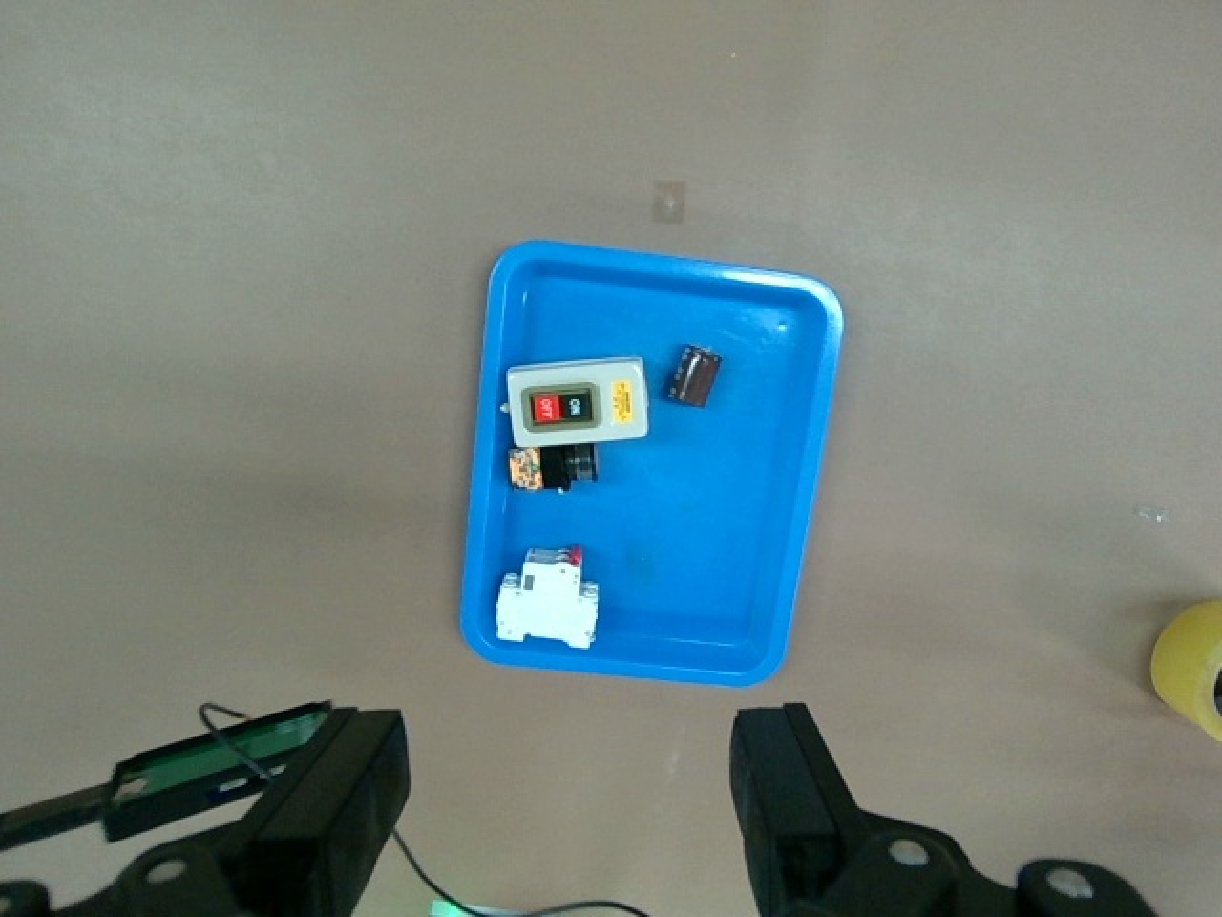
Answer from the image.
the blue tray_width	26 cm
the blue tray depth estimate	61 cm
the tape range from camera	61 cm
